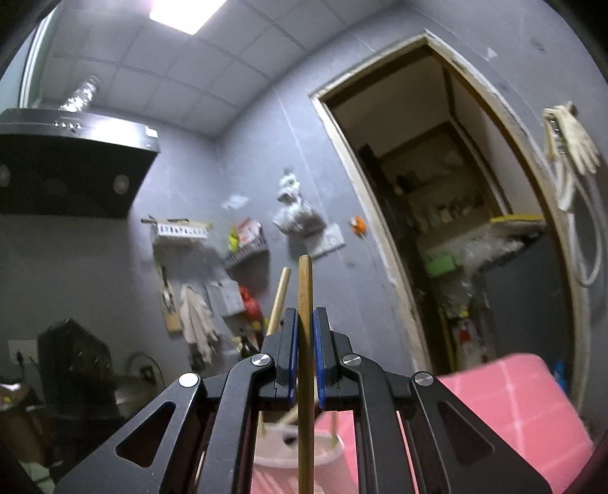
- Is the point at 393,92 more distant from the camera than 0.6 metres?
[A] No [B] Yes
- B
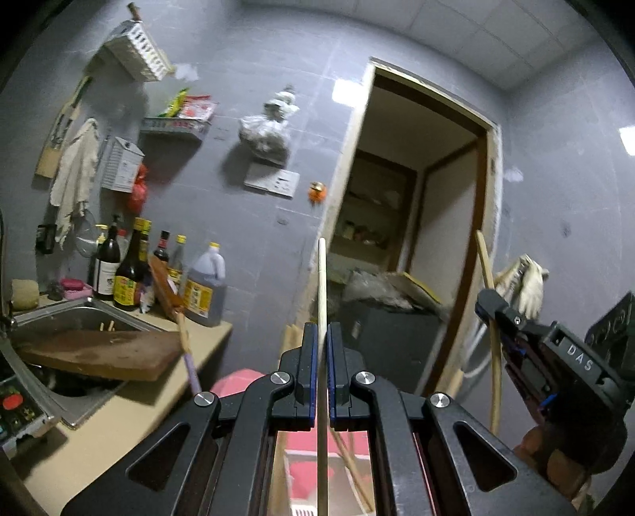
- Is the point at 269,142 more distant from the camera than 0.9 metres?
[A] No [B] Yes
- A
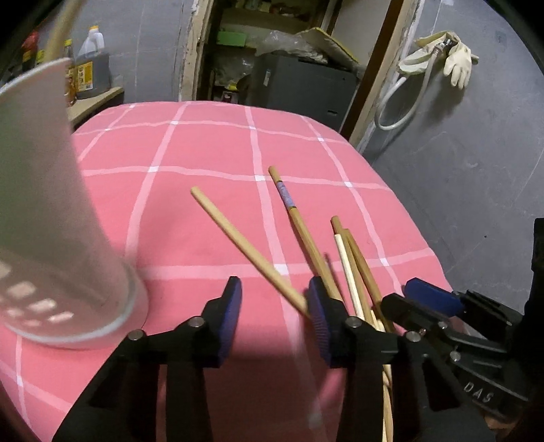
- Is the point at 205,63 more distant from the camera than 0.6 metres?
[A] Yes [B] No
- A
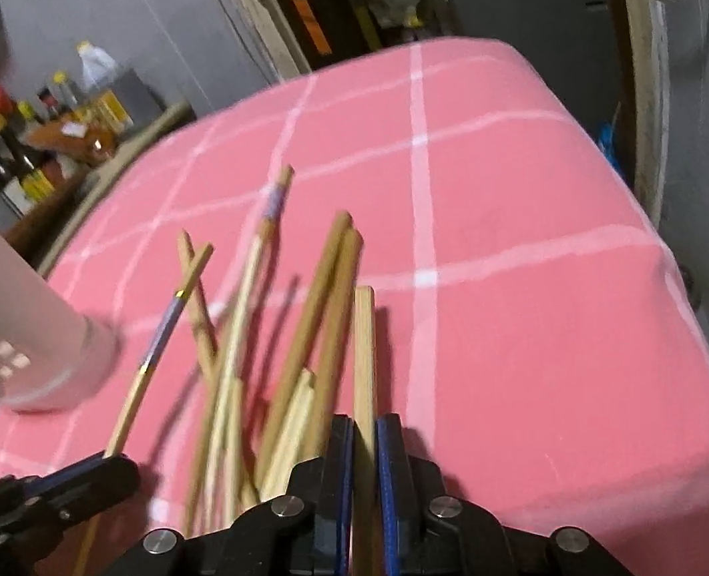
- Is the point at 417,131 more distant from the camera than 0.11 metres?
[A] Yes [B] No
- A
